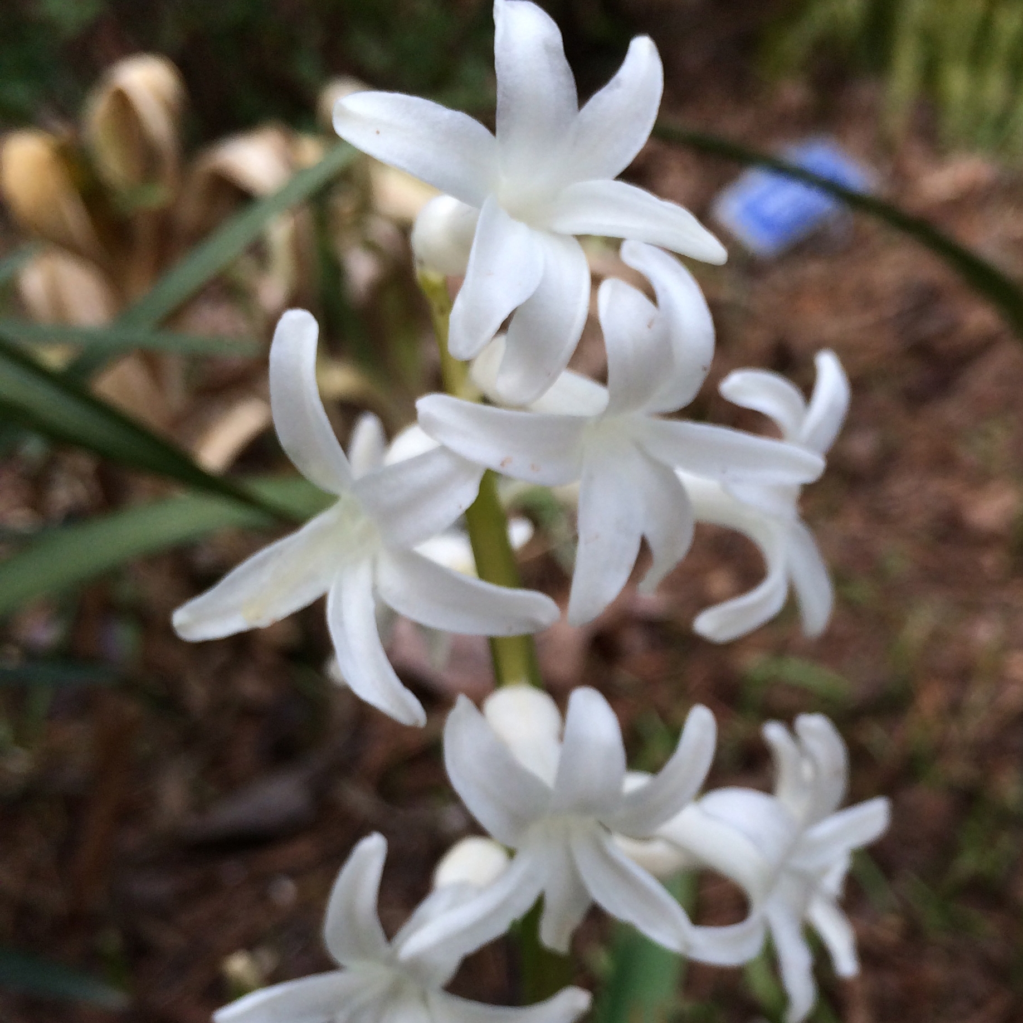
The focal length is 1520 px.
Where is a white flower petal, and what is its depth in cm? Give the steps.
Location: (303, 405)
Edges: (282, 315), (324, 489)
Span in pixels = √((324 − 282)² + (489 − 315)²) = 179 px
Physical span ≈ 2.1 cm
Distance from the camera = focal length × physical span / span in pixels = 1520 × 2.1 / 179 = 17.8 cm
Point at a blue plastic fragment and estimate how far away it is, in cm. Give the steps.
Location: (787, 199)
Edges: (729, 229), (858, 164)
Span in pixels = √((858 − 729)² + (229 − 164)²) = 144 px
Physical span ≈ 4.8 cm
Distance from the camera = focal length × physical span / span in pixels = 1520 × 4.8 / 144 = 50.7 cm
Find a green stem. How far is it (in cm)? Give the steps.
Location: (484, 506)
Edges: (432, 273), (521, 681)
Span in pixels = √((521 − 432)² + (681 − 273)²) = 418 px
Physical span ≈ 5.5 cm
Distance from the camera = focal length × physical span / span in pixels = 1520 × 5.5 / 418 = 20.0 cm
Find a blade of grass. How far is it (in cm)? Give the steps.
Location: (222, 251)
Edges: (73, 371), (351, 146)
Span in pixels = √((351 − 73)² + (371 − 146)²) = 358 px
Physical span ≈ 6.3 cm
Distance from the camera = focal length × physical span / span in pixels = 1520 × 6.3 / 358 = 26.7 cm
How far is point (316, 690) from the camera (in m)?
0.40
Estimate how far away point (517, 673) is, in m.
0.21
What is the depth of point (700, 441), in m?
0.18
